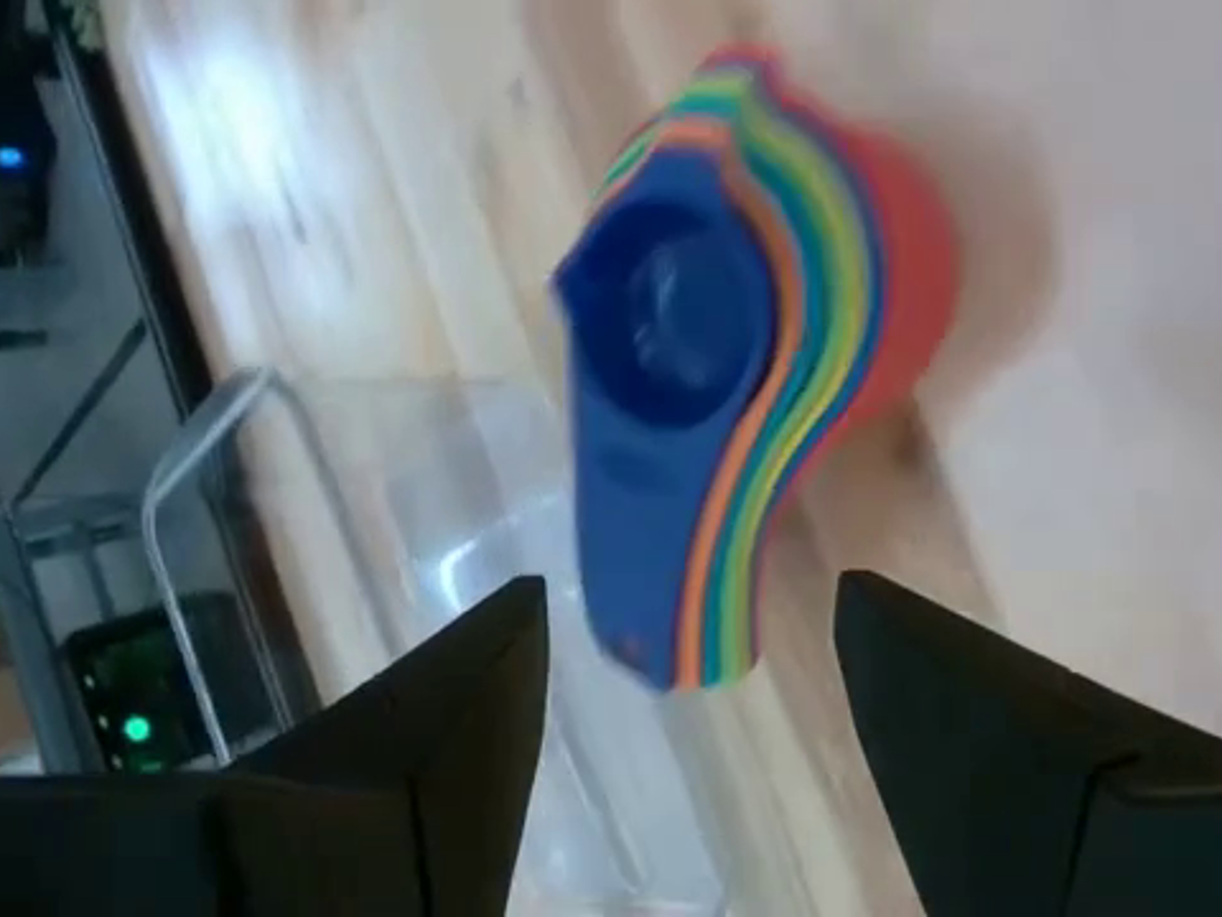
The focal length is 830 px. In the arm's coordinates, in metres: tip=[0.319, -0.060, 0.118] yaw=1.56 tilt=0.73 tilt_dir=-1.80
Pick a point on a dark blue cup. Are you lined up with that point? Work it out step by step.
Dark blue cup: pixel (668, 314)
Where the gripper would land if it went straight down: (997, 465)
Gap right in the image ≈ -0.053 m
Gap up in the image ≈ 0.037 m
Image right, in the arm's axes = (cos(yaw), sin(yaw)) = (cos(1.56), sin(1.56)) = (0.011, 1.000)
Image up, in the arm's axes = (-sin(yaw), cos(yaw)) = (-1.000, 0.011)
Move = gap right · image right + gap up · image up = -0.053 · (0.011, 1.000) + 0.037 · (-1.000, 0.011) = (-0.038, -0.053) m
New position = tip + move = (0.319, -0.060) + (-0.038, -0.053) = (0.281, -0.113) m
Length of the move = √((-0.038)² + (-0.053)²) = 0.065 m
Lined up (within 0.02 m)? 0.065 ≥ 0.02, so no
